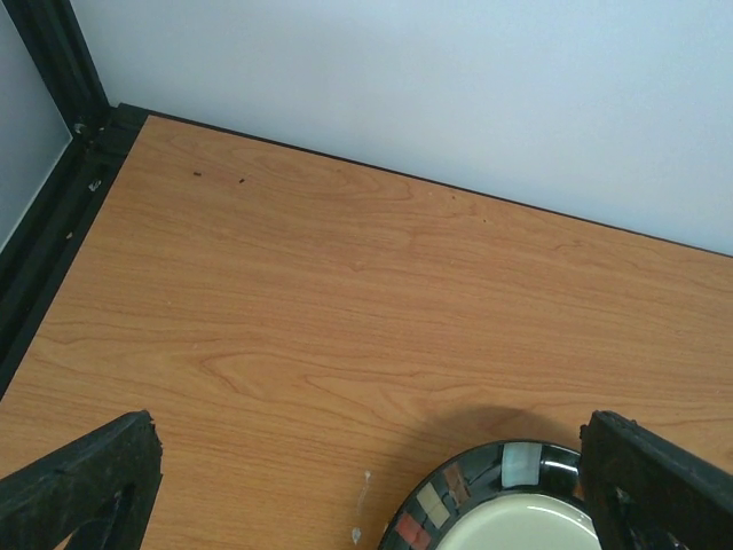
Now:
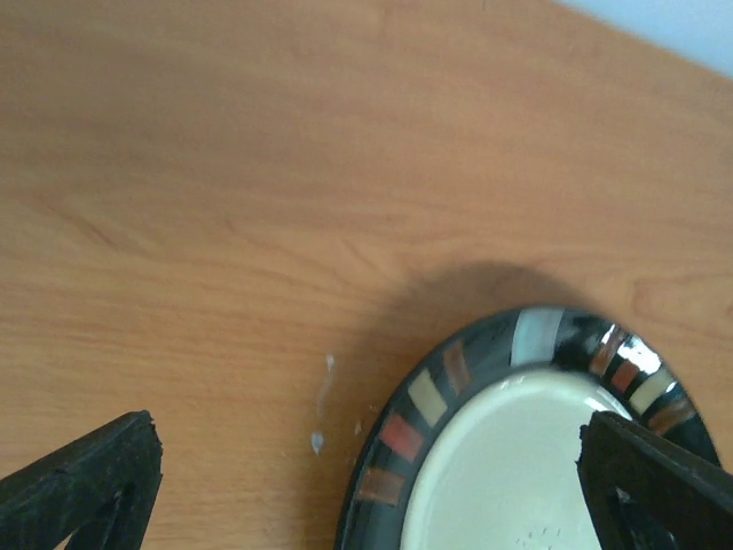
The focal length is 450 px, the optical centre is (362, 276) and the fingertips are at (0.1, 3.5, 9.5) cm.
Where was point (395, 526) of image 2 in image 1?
out of view
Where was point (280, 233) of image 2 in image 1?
[337, 384]
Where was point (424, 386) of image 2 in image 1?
[429, 496]
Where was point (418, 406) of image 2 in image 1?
[426, 511]
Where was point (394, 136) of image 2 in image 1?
[418, 317]
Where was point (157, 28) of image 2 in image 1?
[271, 259]
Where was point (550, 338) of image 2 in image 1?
[534, 467]
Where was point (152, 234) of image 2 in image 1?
[259, 384]
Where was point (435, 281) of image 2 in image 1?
[447, 419]
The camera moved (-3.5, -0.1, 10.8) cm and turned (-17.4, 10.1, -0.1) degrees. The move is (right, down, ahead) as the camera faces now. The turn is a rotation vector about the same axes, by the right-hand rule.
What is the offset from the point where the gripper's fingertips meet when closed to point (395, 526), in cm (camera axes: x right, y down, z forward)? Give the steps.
In image 1: out of view, so can't triangulate
Depth by eye: about 17.7 cm
Right of the camera: about 1.3 cm
Down from the camera: about 10.0 cm
Offset = (right, down, depth) - fingertips = (1.3, 10.0, 17.7) - (0.1, 3.5, 9.5) = (1.2, 6.5, 8.2) cm
Would the fingertips close on that exact spot? no
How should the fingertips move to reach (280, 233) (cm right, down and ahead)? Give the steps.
In image 1: (337, 384)
Lens distortion: small
Corrected for the turn = (337, 384) rotated by (17.4, -10.1, 0.1) degrees = (257, 246)
Parallax in x = 257 - 280 = -23 px
Pixels from centre = 257 - 362 = -105 px
Depth = (focal length * move right - pixels from centre * move ahead) / parallax = (450 * (-3.5) - (-105) * 10.8) / (-23) = (-1575 - (-1134)) / (-23) = -441 / (-23) = 19.2 cm
Right of the camera = (x - centre x) * depth / focal length = (280 - 362) * 19.2 / 450 = -3.5 cm
Down from the camera = (y - centre y) * depth / focal length = (233 - 276) * 19.2 / 450 = -1.8 cm
Offset = (right, down, depth) - fingertips = (-3.5, -1.8, 19.2) - (0.1, 3.5, 9.5) = (-3.6, -5.3, 9.7) cm
Would the fingertips close on that exact spot? no
